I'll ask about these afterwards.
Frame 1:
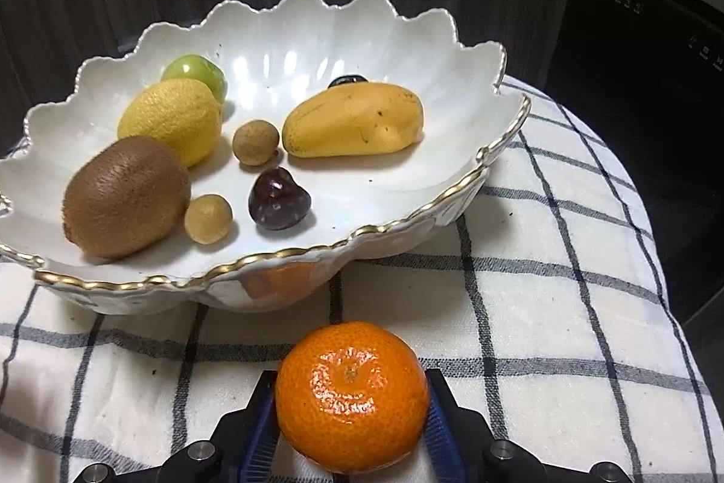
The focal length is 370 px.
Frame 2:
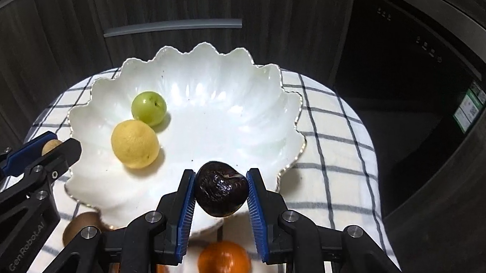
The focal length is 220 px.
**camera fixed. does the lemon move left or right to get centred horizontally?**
Right.

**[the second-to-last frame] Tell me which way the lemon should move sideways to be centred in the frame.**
Right.

